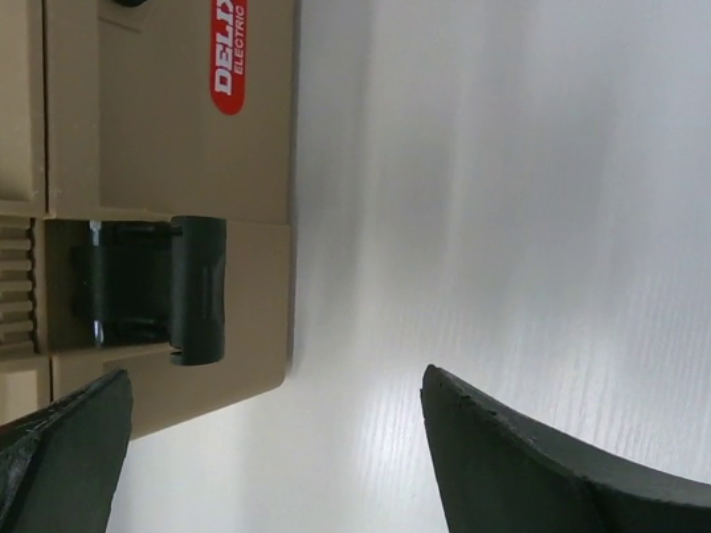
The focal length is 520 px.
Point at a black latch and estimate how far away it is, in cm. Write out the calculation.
Location: (148, 277)
Opposite edges: (77, 290), (223, 290)
Size in the image = 223 - 77 = 146 px
True size ~ 5.5 cm
Distance = focal length * true size / size in the image = 520 * 5.5 / 146 = 19.6 cm
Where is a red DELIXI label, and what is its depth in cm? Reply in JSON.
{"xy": [228, 78], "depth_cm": 27.0}
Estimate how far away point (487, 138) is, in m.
0.247
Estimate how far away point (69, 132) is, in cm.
18.1
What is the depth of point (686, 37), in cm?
19.6
